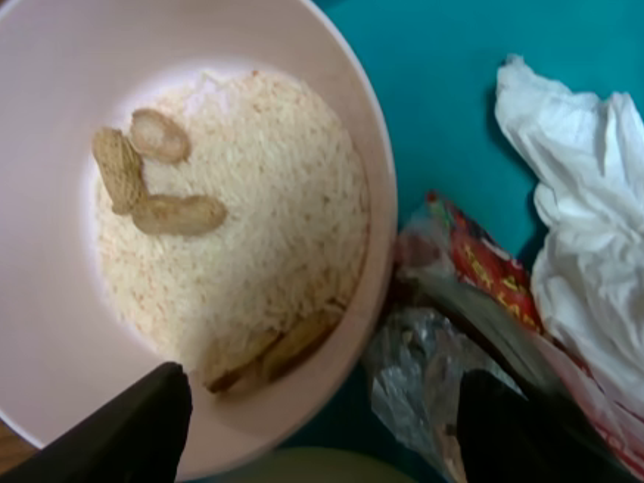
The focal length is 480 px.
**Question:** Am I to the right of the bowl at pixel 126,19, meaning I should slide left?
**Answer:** Yes.

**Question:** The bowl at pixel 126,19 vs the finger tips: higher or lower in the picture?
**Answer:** Higher.

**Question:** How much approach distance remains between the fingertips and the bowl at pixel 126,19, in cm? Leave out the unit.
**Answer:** 6.5

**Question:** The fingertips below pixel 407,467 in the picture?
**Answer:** No.

